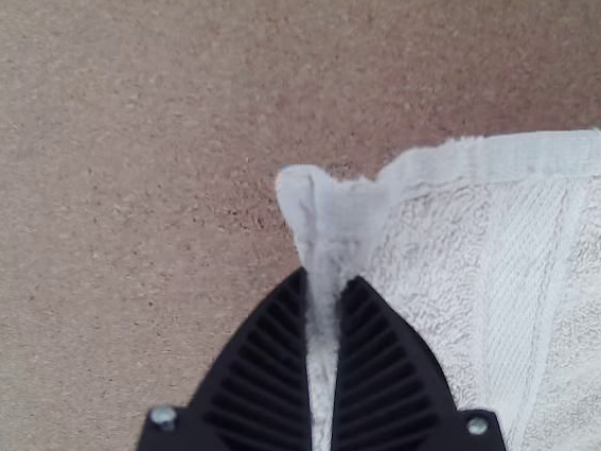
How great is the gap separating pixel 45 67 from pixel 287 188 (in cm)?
9.3

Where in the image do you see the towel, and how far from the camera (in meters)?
(437, 237), 0.151 meters

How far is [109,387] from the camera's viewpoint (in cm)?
19.0

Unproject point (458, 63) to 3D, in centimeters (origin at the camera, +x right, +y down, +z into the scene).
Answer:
(5.0, -5.2, 17.5)

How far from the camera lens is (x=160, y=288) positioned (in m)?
0.18

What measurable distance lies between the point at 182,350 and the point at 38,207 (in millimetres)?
70

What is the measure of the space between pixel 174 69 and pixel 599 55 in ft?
0.48

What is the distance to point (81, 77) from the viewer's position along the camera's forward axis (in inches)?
6.85

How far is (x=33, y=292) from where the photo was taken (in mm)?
185

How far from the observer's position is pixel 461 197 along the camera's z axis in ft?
0.49

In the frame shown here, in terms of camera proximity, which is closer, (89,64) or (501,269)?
(501,269)

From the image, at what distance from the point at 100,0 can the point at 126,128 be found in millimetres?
46

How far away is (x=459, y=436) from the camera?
0.08 m

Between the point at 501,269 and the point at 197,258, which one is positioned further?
the point at 197,258

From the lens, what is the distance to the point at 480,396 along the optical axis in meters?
0.16

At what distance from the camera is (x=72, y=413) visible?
19.1 cm

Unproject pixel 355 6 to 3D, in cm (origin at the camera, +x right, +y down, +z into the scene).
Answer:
(1.7, -6.9, 17.2)
